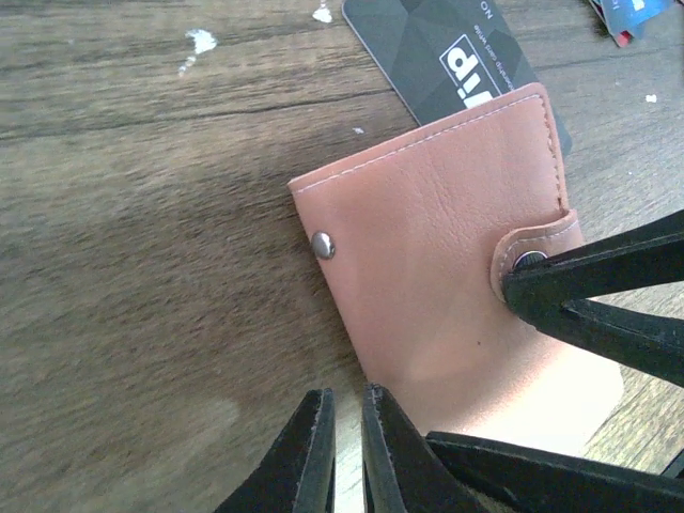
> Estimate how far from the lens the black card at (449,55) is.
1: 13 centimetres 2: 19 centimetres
1
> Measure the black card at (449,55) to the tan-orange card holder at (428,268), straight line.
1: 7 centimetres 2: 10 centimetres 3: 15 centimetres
1
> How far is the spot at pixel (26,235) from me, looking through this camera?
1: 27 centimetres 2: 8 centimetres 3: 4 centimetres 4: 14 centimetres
2
